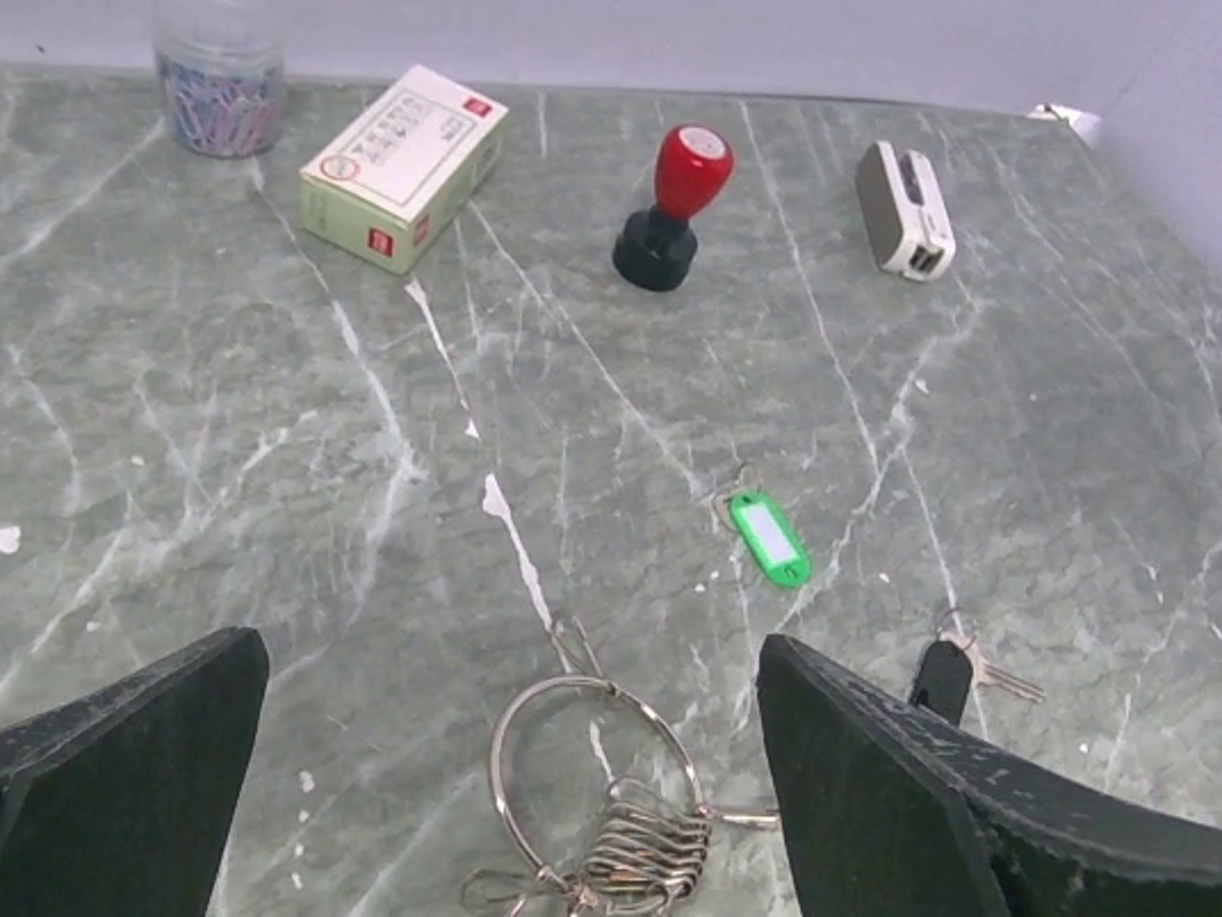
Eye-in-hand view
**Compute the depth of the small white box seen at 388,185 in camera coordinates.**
403 mm.

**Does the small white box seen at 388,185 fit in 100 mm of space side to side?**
Yep.

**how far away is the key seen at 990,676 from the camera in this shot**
385 mm.

